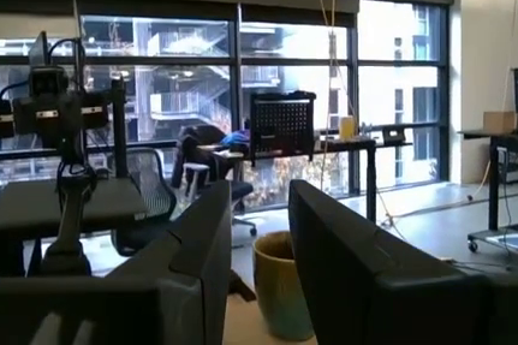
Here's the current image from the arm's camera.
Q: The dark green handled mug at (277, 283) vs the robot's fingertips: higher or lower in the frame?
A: lower
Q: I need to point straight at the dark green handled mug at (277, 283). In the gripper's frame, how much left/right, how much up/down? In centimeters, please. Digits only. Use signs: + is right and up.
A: 4.7, -27.5
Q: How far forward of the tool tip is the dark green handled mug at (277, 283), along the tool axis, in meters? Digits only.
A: 0.270
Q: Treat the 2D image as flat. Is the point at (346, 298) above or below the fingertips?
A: below
